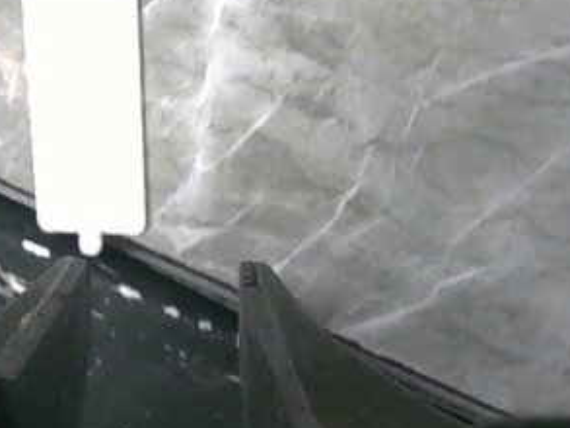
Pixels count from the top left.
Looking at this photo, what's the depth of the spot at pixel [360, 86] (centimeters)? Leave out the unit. 16.7
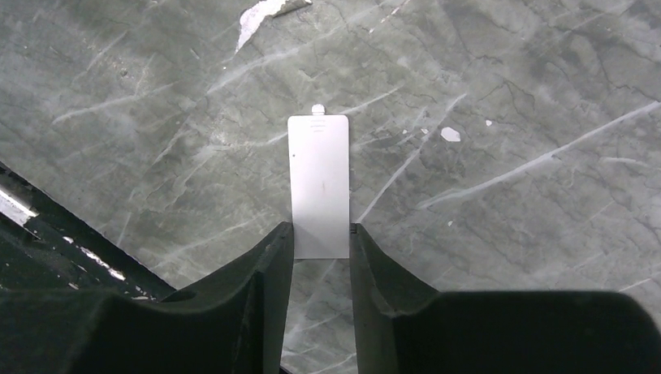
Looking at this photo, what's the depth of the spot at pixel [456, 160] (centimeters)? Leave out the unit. 14.3
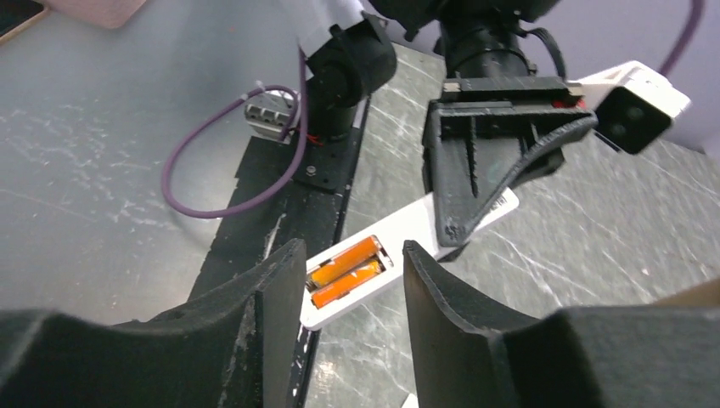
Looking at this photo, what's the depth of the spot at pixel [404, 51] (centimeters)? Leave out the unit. 63.7
